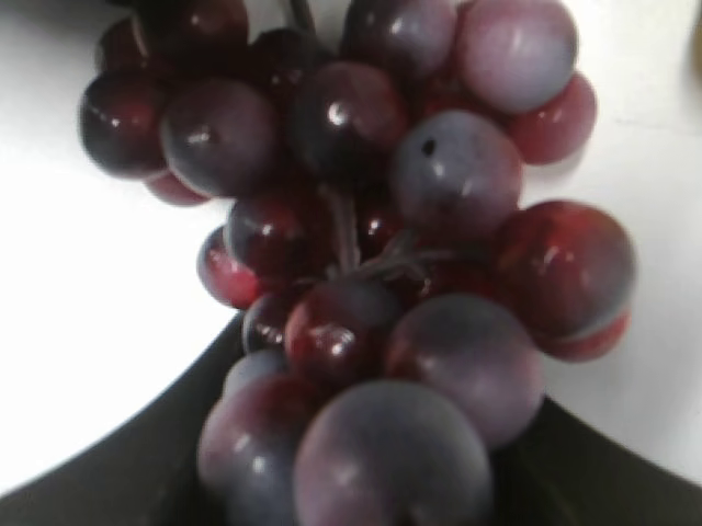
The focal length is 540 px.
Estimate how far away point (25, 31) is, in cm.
13.5
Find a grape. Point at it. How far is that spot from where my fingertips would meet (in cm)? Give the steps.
Where the fingertips would meet: at (348, 355), depth ≈ 12.1 cm
Grape: at (456, 169), depth ≈ 7.9 cm
Forward = object depth - fingertip depth = 7.9 - 12.1 = -4.2 cm
Right of the fingertips ≈ 1.6 cm
Down from the fingertips ≈ -3.6 cm
Straight-line distance = sqrt(forward^2 + right^2 + down^2) = sqrt((-4.2)^2 + 1.6^2 + (-3.6)^2) = 5.8 cm
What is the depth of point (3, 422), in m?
0.149
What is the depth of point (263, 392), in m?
0.071
